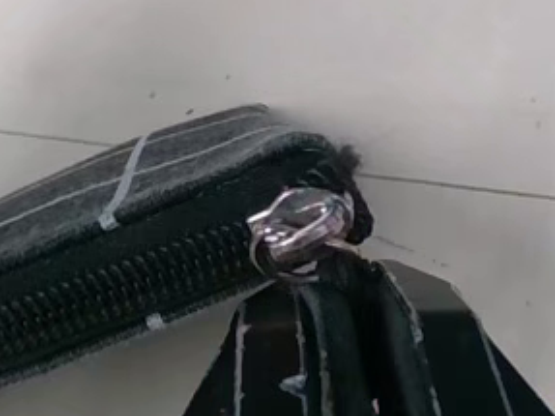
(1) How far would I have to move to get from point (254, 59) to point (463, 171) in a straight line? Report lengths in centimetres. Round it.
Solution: 7 cm
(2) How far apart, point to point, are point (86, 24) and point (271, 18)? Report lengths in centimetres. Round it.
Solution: 6 cm
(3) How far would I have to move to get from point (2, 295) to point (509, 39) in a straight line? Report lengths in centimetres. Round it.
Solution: 16 cm
